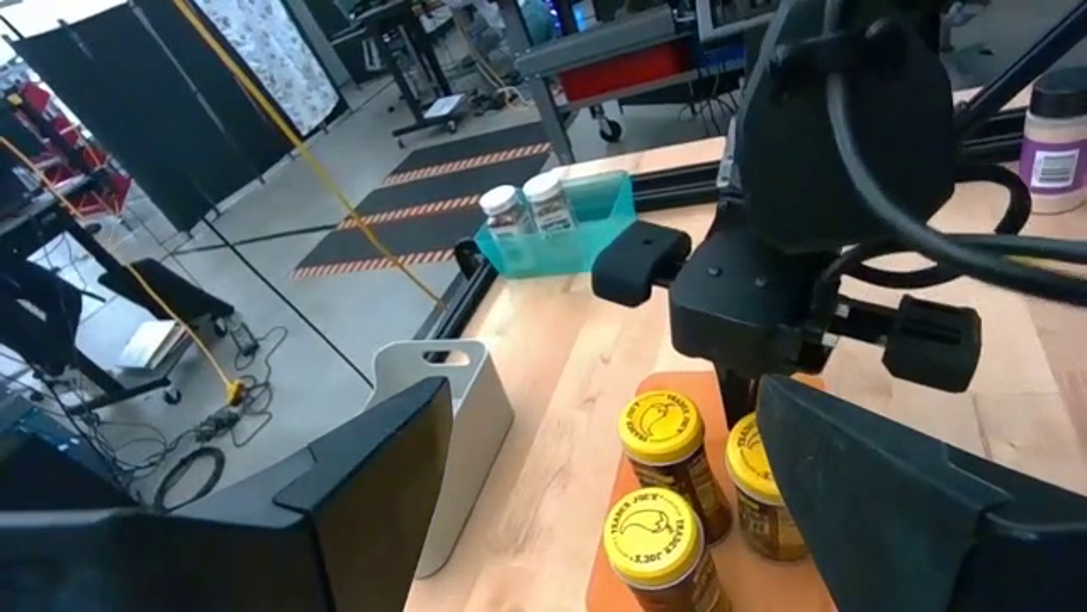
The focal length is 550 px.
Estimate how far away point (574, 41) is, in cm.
222.3
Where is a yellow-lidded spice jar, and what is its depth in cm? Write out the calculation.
Location: (654, 543)
Edge pixels: (619, 574), (703, 542)
Size in pixels = sqrt((703 - 619)^2 + (574 - 542)^2) = 90 px
Real size ≈ 4.4 cm
Depth = focal length * real size / size in pixels = 550 * 4.4 / 90 = 26.9 cm
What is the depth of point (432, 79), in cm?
448.2
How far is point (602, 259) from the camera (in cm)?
31.1
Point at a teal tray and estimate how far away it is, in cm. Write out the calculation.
Location: (540, 254)
Edge pixels: (497, 269), (631, 195)
Size in pixels = sqrt((631 - 497)^2 + (269 - 195)^2) = 153 px
Real size ≈ 19.2 cm
Depth = focal length * real size / size in pixels = 550 * 19.2 / 153 = 69.0 cm
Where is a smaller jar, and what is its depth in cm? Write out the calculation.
Location: (546, 194)
Edge pixels: (537, 175), (559, 230)
Size in pixels = sqrt((559 - 537)^2 + (230 - 175)^2) = 59 px
Real size ≈ 7.2 cm
Depth = focal length * real size / size in pixels = 550 * 7.2 / 59 = 67.1 cm
